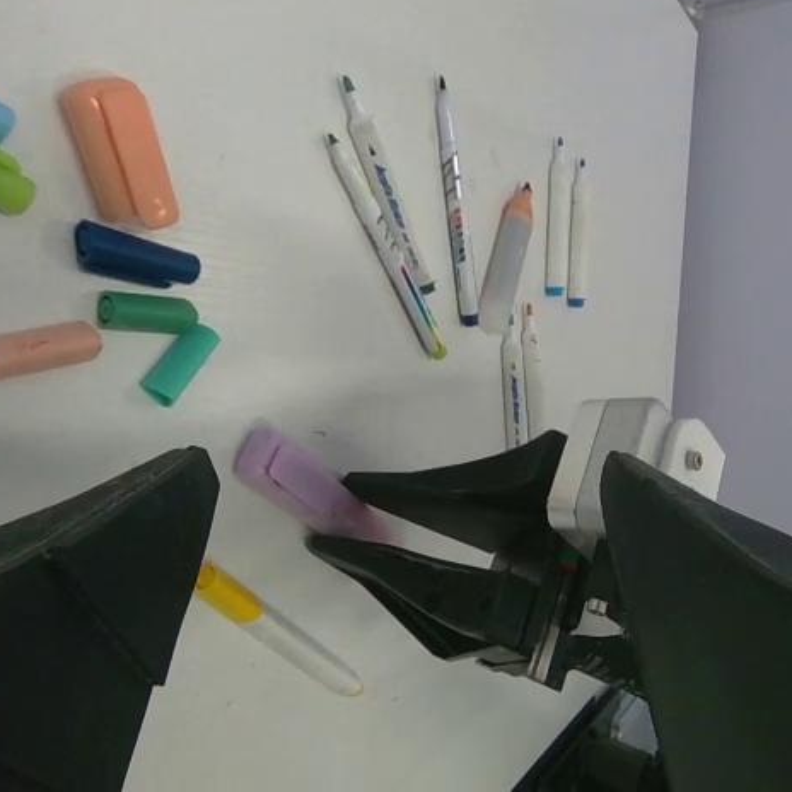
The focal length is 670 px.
If a sheet slid horizontally across the camera's lens and covered the lilac highlighter at column 272, row 466 before the blue cap at column 108, row 253, which side did it come in from, left or right?
right
With pixel x increasing to the right, is the blue cap at column 108, row 253's x-coordinate minus the image centre's x negative or positive?
negative
With image rows numbered from the top starting at zero, is the row number of the lilac highlighter at column 272, row 466 smaller than that of the yellow-capped pen at column 215, row 586?
yes
